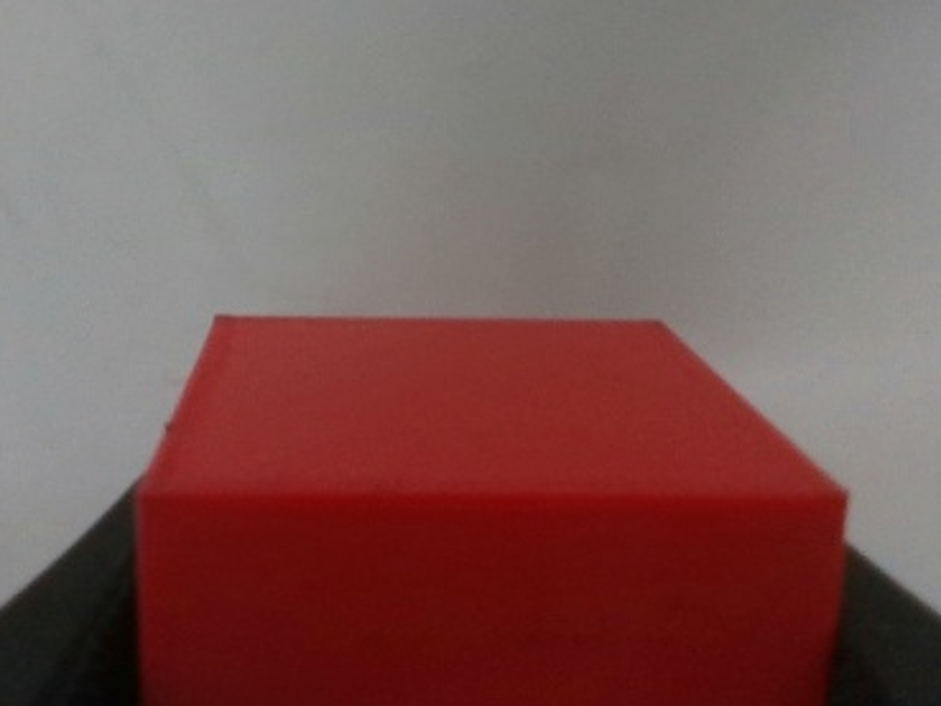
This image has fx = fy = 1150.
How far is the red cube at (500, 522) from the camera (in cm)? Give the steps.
True size ≈ 5.3 cm
Endpoints: (138, 522), (842, 522)
Size in the image = 842 − 138 = 704 px
Distance = focal length × true size ÷ size in the image = 1150 × 5.3 ÷ 704 = 8.7 cm
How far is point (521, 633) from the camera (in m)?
0.087
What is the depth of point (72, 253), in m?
0.174
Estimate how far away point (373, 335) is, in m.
0.135
